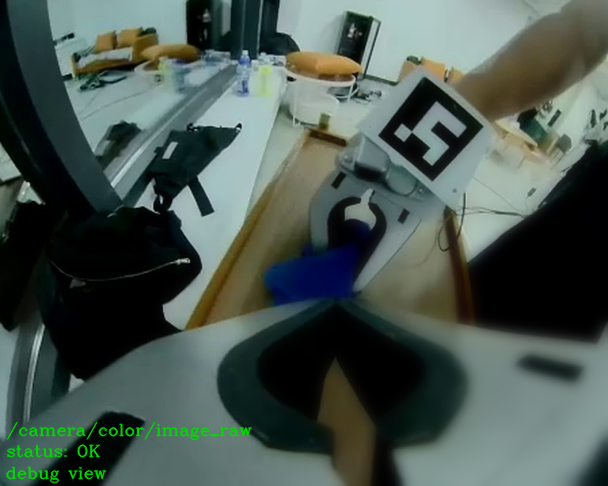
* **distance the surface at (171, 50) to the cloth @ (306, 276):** 2.069m
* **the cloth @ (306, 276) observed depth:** 0.169m
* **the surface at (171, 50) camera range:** 1.064m
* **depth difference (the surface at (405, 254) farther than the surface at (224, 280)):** 0.051m
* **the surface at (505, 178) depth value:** 1.689m
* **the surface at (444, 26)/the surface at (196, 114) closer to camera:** the surface at (196, 114)
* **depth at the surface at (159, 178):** 0.561m
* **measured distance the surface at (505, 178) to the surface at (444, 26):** 2.718m
